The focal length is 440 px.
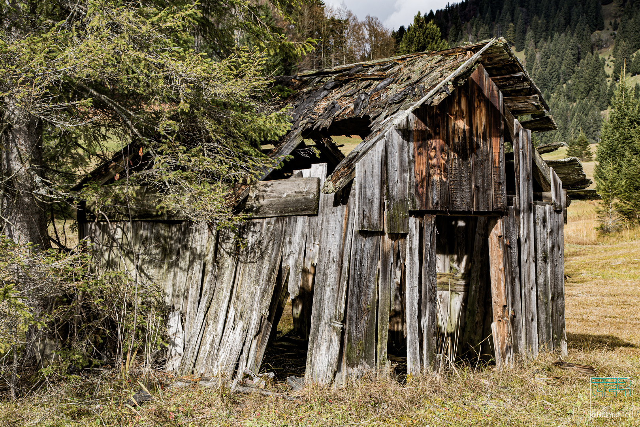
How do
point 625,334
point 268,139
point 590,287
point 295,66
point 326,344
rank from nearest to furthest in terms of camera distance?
point 326,344
point 268,139
point 625,334
point 590,287
point 295,66

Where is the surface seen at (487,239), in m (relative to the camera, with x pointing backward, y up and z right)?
(-7.19, -0.42, 2.74)

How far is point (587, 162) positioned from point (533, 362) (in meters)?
55.1

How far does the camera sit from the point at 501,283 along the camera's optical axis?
6.27 metres

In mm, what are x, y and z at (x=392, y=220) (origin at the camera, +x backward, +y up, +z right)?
(-5191, -82, 855)

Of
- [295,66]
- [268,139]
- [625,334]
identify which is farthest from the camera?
[295,66]

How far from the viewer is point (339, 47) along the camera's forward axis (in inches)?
1641

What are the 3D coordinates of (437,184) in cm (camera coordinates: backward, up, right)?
(-567, 37, 151)

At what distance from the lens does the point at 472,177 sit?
6.08 metres

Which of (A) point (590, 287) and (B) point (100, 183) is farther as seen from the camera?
(A) point (590, 287)

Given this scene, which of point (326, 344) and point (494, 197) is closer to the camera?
point (326, 344)

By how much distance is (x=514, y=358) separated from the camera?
20.7 feet

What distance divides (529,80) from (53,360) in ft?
23.8

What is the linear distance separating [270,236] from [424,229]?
1998 millimetres

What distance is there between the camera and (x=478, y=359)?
19.0ft

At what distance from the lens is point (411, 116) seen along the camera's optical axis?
212 inches

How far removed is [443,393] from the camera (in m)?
4.92

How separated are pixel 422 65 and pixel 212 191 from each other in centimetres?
350

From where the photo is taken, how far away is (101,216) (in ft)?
22.5

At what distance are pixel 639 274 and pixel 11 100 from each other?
18.2m

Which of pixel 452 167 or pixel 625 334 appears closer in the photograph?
pixel 452 167

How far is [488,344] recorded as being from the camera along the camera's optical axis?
749 centimetres

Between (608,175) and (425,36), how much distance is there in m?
14.3
